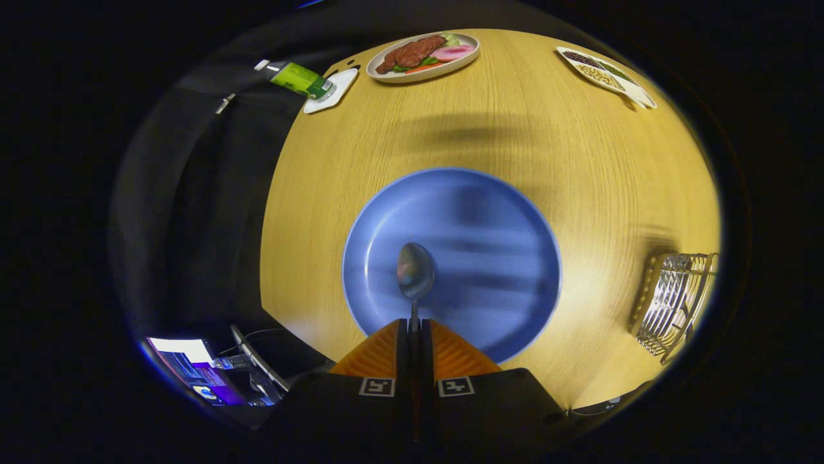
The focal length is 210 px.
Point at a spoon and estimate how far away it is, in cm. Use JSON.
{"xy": [416, 269], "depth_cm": 18.7}
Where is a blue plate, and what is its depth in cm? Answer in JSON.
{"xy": [450, 208], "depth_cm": 19.2}
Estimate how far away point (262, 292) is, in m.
0.39
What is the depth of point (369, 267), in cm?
22.4
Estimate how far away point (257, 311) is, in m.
0.66
